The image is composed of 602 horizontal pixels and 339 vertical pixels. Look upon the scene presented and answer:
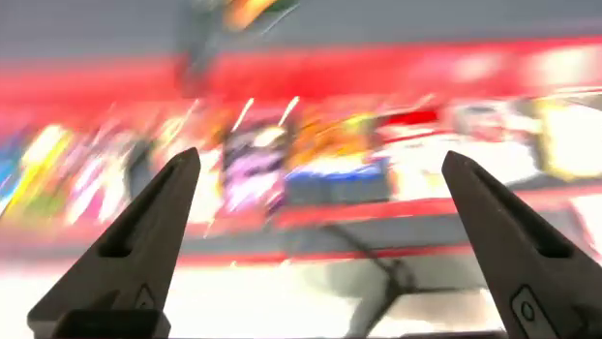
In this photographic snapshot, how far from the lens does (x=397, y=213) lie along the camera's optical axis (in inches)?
23.32

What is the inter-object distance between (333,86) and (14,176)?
0.720 m

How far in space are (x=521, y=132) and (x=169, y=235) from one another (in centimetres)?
66.6

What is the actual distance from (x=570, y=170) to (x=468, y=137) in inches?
7.44

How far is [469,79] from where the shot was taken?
207 mm

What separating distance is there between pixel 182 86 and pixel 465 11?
18.9 centimetres

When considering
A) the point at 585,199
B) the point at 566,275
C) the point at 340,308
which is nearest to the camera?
the point at 566,275

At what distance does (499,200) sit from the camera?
9.6cm

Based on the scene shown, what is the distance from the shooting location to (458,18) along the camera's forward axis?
19.9 cm

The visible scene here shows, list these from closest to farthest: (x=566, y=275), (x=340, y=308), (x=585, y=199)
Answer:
1. (x=566, y=275)
2. (x=585, y=199)
3. (x=340, y=308)

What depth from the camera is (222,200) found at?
58.6 centimetres

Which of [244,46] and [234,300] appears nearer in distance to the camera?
[244,46]

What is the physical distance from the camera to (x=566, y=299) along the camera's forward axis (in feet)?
0.222

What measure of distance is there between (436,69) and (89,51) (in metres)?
0.224

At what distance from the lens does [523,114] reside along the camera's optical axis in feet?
1.930

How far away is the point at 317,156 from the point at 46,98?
0.413 meters

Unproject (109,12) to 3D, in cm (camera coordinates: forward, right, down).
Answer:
(22.0, -13.3, -10.9)

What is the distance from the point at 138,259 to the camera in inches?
2.93

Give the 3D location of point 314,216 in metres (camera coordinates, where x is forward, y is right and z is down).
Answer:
(0.596, 0.023, 0.089)

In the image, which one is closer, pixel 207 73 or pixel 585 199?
pixel 207 73

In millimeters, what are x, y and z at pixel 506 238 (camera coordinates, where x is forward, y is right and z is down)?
(87, 56, 19)

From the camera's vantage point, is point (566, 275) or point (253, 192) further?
point (253, 192)

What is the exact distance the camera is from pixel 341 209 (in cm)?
58.4
